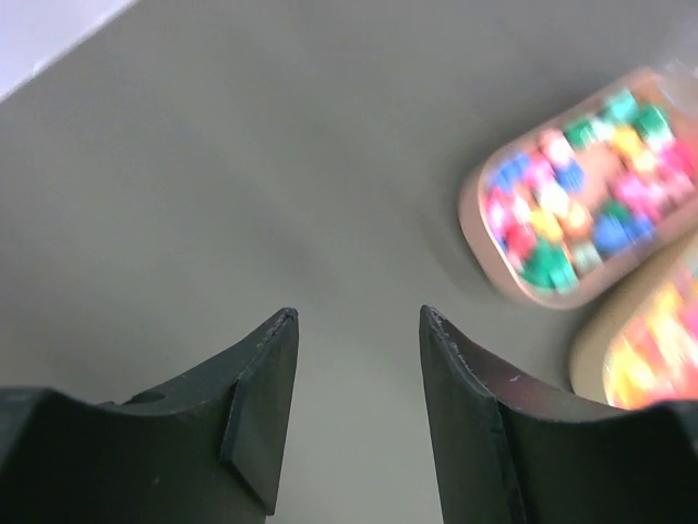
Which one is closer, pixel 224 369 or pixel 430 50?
pixel 224 369

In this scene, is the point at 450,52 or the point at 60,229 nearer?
the point at 60,229

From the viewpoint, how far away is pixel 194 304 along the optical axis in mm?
267

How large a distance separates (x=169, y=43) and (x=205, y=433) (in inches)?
11.37

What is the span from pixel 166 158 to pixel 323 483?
0.231m

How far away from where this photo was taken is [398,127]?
0.978 ft

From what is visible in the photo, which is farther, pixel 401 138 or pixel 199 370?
pixel 401 138

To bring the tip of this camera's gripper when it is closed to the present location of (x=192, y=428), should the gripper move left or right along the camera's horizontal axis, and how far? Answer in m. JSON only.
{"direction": "left", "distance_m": 0.023}

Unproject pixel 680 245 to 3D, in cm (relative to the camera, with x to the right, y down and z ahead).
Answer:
(23.1, -1.3, 29.9)

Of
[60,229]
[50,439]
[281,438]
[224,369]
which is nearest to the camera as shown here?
[50,439]

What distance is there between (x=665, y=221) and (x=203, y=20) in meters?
0.356

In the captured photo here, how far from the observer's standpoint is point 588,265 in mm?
288

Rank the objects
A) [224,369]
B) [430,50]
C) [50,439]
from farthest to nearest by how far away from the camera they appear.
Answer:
[430,50] > [224,369] > [50,439]

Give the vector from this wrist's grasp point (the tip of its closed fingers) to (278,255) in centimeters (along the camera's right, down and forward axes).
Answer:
(-5.0, -2.4, 12.9)

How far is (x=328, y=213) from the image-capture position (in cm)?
28.6

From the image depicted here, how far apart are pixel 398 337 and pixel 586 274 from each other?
134 mm

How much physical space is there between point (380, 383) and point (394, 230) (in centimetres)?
10.3

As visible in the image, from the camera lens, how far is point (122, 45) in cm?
27.0

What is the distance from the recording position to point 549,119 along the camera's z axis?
0.319 m

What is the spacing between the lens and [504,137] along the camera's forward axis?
0.312 m

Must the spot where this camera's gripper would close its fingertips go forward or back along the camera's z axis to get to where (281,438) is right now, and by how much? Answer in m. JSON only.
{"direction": "back", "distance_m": 0.030}

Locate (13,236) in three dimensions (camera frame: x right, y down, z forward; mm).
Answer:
(-204, -16, 252)

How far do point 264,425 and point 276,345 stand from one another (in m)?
0.020

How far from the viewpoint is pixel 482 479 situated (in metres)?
0.072

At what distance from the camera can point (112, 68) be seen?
0.268 m

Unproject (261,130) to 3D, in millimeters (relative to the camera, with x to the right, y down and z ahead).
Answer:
(-62, -88, 282)

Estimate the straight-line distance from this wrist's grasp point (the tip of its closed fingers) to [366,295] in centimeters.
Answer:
13.8
